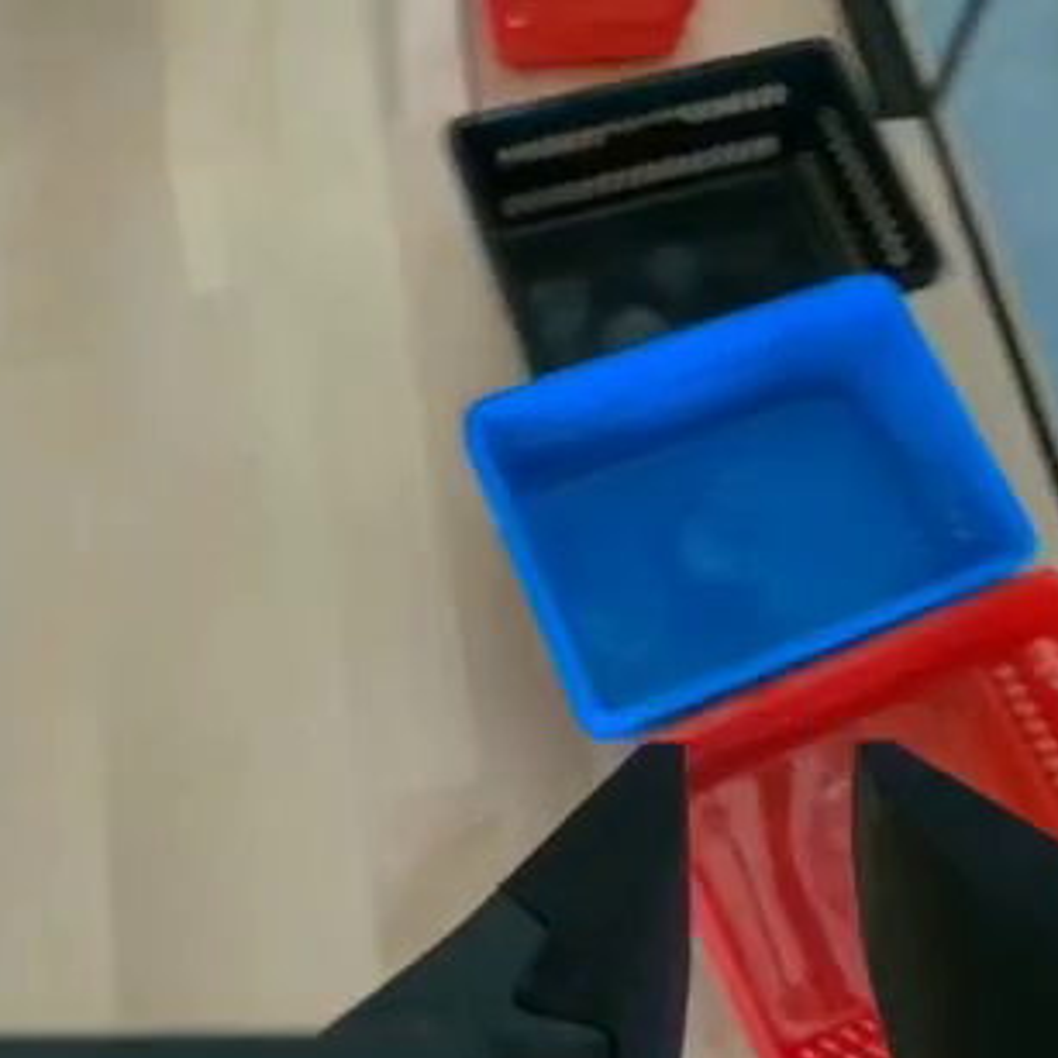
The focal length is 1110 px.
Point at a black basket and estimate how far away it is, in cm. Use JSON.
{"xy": [684, 191], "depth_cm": 44.8}
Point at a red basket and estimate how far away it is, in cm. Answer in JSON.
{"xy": [997, 687], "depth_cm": 37.9}
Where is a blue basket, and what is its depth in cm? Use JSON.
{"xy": [753, 497], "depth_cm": 38.8}
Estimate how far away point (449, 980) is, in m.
0.060
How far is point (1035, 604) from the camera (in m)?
0.334
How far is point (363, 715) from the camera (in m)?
0.414
